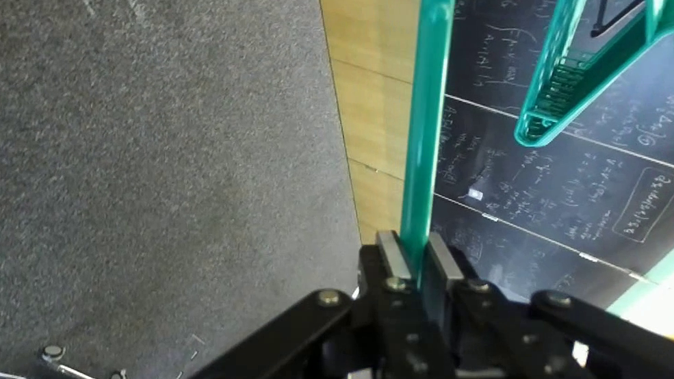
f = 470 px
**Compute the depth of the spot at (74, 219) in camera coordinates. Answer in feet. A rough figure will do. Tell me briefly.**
I'd estimate 6 feet.

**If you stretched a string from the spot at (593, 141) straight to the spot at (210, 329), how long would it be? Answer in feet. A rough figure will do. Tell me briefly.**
8 feet

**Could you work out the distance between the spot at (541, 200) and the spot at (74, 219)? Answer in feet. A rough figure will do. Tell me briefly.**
Looks like 9 feet.

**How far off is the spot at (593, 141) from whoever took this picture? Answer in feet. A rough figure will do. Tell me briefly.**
Around 8 feet.

